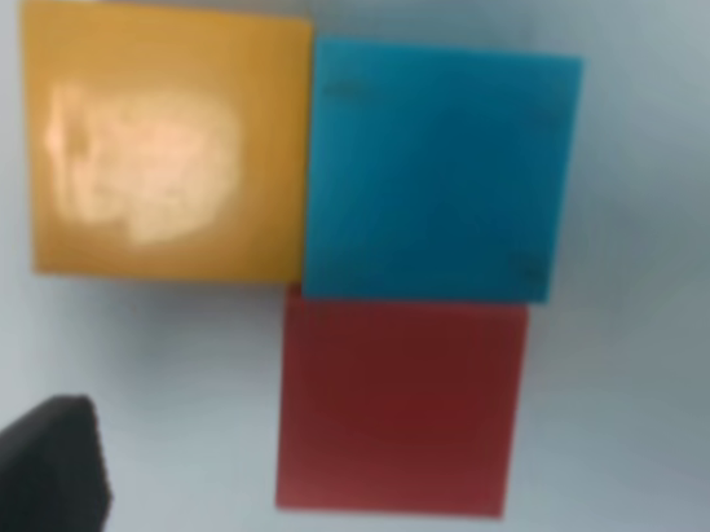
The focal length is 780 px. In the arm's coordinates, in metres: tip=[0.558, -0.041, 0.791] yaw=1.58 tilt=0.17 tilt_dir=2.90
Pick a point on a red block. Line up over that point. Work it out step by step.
Red block: at (397, 405)
Spot straight below the gripper: (404, 386)
Gap right in the picture ≈ -0.001 m
Gap up in the picture ≈ -0.004 m
Picture right, in the arm's axes = (cos(yaw), sin(yaw)) = (cos(1.58), sin(1.58)) = (-0.009, 1.000)
Picture up, in the arm's axes = (-sin(yaw), cos(yaw)) = (-1.000, -0.009)
Move = gap right × picture right + gap up × picture up = -0.001 × (-0.009, 1.000) + (-0.004) × (-1.000, -0.009) = (0.004, -0.001) m
New position = tip + move = (0.558, -0.041) + (0.004, -0.001) = (0.562, -0.042) m
Length of the move = √(0.004² + (-0.001)²) = 0.004 m
Already lined up (within 0.02 m)? 0.004 < 0.02, so yes
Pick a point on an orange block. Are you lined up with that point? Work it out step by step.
Orange block: at (166, 140)
Spot straight below the gripper: (404, 386)
Gap right in the picture ≈ -0.037 m
Gap up in the picture ≈ 0.042 m
Picture right, in the arm's axes = (cos(yaw), sin(yaw)) = (cos(1.58), sin(1.58)) = (-0.009, 1.000)
Picture up, in the arm's axes = (-sin(yaw), cos(yaw)) = (-1.000, -0.009)
Move = gap right × picture right + gap up × picture up = -0.037 × (-0.009, 1.000) + 0.042 × (-1.000, -0.009) = (-0.042, -0.037) m
New position = tip + move = (0.558, -0.041) + (-0.042, -0.037) = (0.516, -0.078) m
Length of the move = √((-0.042)² + (-0.037)²) = 0.056 m
Lined up (within 0.02 m)? 0.056 ≥ 0.02, so no
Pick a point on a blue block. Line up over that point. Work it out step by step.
Blue block: at (436, 172)
Spot straight below the gripper: (404, 386)
Gap right in the picture ≈ 0.005 m
Gap up in the picture ≈ 0.038 m
Picture right, in the arm's axes = (cos(yaw), sin(yaw)) = (cos(1.58), sin(1.58)) = (-0.009, 1.000)
Picture up, in the arm's axes = (-sin(yaw), cos(yaw)) = (-1.000, -0.009)
Move = gap right × picture right + gap up × picture up = 0.005 × (-0.009, 1.000) + 0.038 × (-1.000, -0.009) = (-0.038, 0.005) m
New position = tip + move = (0.558, -0.041) + (-0.038, 0.005) = (0.520, -0.036) m
Length of the move = √((-0.038)² + 0.005²) = 0.038 m
Already lined up (within 0.02 m)? 0.038 ≥ 0.02, so no
